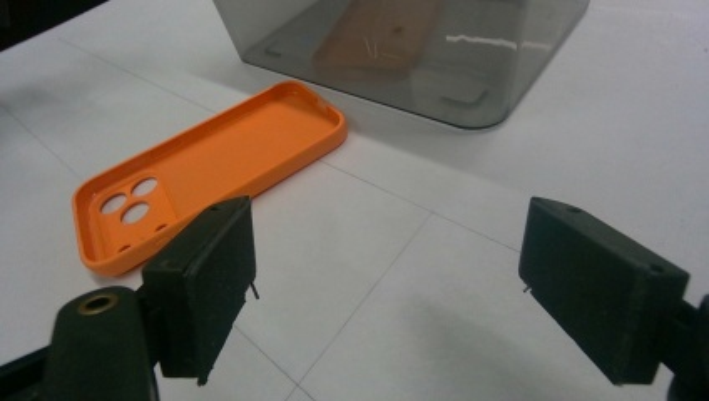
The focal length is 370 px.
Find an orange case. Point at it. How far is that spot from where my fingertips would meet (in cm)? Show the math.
Where the fingertips would meet: pixel (382, 221), depth ≈ 11.2 cm
Orange case: pixel (229, 157), depth ≈ 22.0 cm
Ahead = object depth - fingertip depth = 22.0 - 11.2 = 10.8 cm
Right of the fingertips ≈ -8.4 cm
Down from the fingertips ≈ -3.2 cm
Distance = sqrt(ahead^2 + right^2 + down^2) = sqrt(10.8^2 + (-8.4)^2 + (-3.2)^2) = 14.1 cm
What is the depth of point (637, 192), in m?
0.16
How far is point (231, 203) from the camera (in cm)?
9.2
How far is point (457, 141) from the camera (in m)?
0.20
